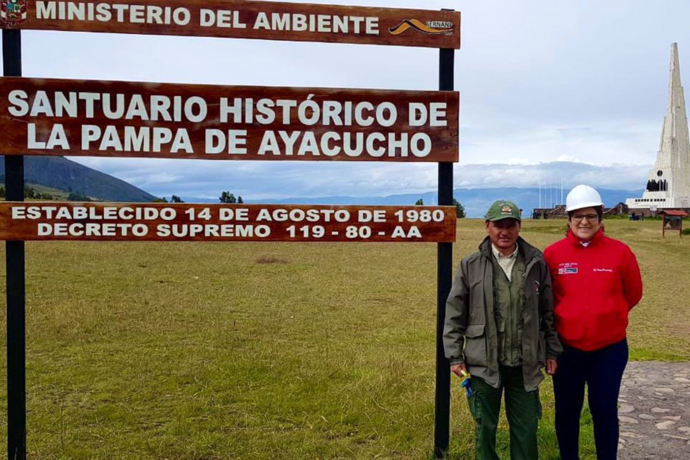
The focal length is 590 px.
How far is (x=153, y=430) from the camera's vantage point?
17.8ft

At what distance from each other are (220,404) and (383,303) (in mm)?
7239

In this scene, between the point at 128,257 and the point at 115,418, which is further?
the point at 128,257

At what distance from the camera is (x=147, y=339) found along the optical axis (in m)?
8.98

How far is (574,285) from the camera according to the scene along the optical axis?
12.5 feet

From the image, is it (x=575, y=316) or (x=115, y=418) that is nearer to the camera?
(x=575, y=316)

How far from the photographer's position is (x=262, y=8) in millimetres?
4520

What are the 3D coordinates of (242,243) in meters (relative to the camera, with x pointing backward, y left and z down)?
(-27.52, 4.81, 0.64)

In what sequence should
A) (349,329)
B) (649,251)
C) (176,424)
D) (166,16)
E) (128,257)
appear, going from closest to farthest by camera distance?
1. (166,16)
2. (176,424)
3. (349,329)
4. (128,257)
5. (649,251)

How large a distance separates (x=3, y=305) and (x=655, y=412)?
10951 millimetres

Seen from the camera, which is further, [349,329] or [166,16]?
[349,329]

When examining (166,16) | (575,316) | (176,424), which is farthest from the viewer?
(176,424)

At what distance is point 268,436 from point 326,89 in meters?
3.09

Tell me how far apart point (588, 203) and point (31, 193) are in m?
31.6

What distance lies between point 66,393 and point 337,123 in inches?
172

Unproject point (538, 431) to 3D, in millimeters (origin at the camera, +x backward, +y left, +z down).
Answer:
(-5246, -1718, 1798)

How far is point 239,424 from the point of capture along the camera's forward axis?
562 cm

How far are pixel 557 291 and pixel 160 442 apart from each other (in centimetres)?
352

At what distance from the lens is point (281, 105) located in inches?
180

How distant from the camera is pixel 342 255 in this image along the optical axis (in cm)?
2364

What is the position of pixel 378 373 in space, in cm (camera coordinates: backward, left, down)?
(-711, -41, 173)

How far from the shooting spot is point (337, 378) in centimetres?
702

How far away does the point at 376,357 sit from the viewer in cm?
802
